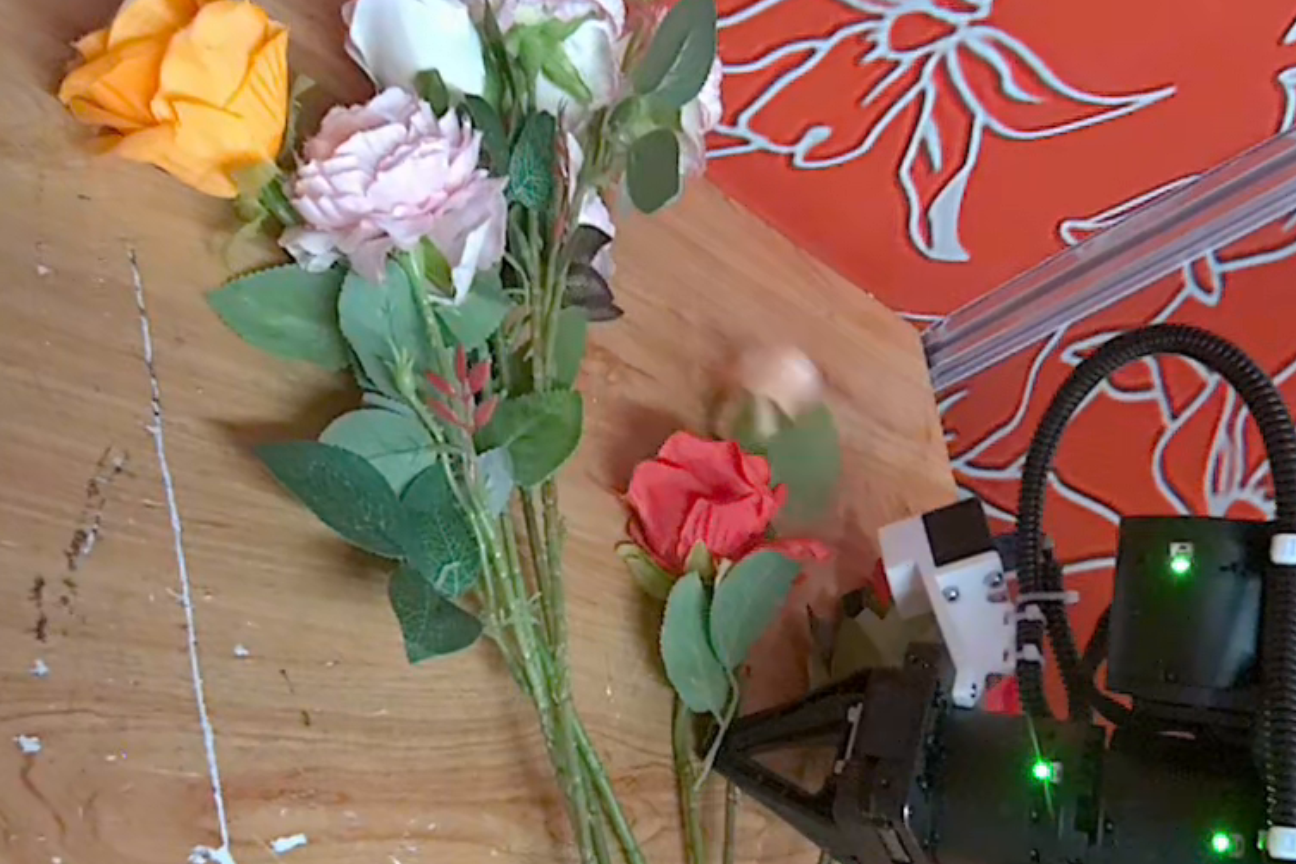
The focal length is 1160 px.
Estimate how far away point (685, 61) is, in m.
0.464
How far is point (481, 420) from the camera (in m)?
0.394
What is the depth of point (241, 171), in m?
0.350
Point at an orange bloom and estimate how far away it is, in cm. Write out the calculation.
Pixel: (183, 80)
Opposite edges: (122, 154), (266, 15)
Size in the image = sqrt((266 - 122)^2 + (154 - 15)^2) = 200 px
Physical size: about 5.6 cm
Distance = focal length * physical size / size in the image = 1160 * 5.6 / 200 = 32.5 cm
